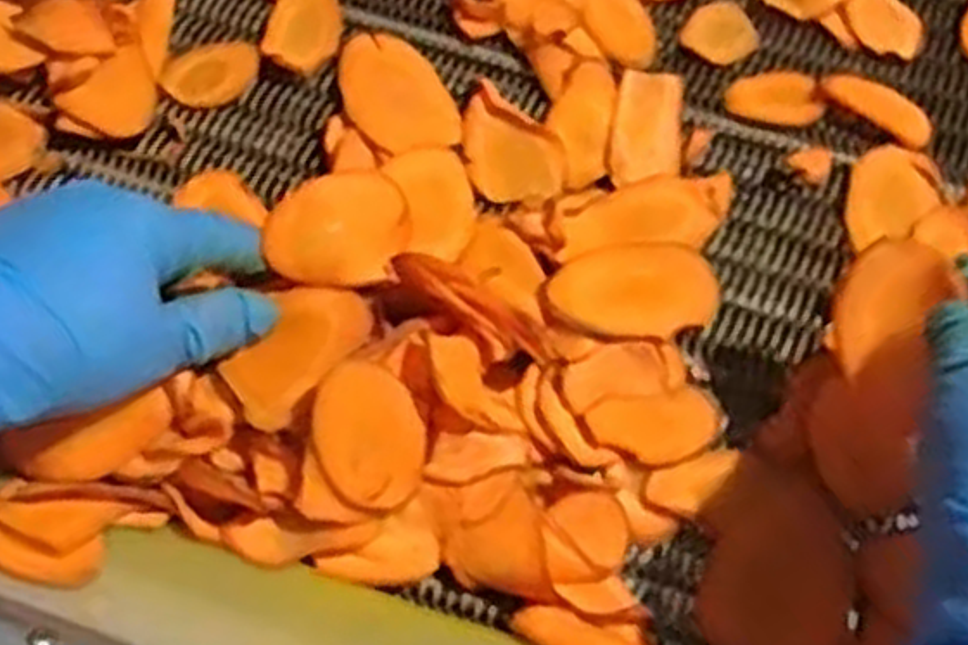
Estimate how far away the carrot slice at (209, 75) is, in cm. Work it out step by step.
Edges: (159, 84), (259, 65)
True size: about 4.4 cm
Size in pixels = sqrt((259 - 159)^2 + (84 - 65)^2) = 102 px
Focal length: about 1230 px
Distance = focal length * true size / size in pixels = 1230 * 4.4 / 102 = 53.1 cm
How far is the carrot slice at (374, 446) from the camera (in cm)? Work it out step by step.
Edges: (369, 360), (369, 513)
True size: about 5.2 cm
Size in pixels = 513 - 360 = 153 px
Distance = focal length * true size / size in pixels = 1230 * 5.2 / 153 = 41.8 cm
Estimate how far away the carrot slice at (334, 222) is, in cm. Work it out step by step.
Edges: (263, 229), (403, 228)
True size: about 5.1 cm
Size in pixels = sqrt((403 - 263)^2 + (229 - 228)^2) = 140 px
Distance = focal length * true size / size in pixels = 1230 * 5.1 / 140 = 44.8 cm
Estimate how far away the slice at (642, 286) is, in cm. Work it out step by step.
Edges: (544, 295), (719, 294)
True size: about 6.8 cm
Size in pixels = sqrt((719 - 544)^2 + (295 - 294)^2) = 175 px
Distance = focal length * true size / size in pixels = 1230 * 6.8 / 175 = 47.8 cm
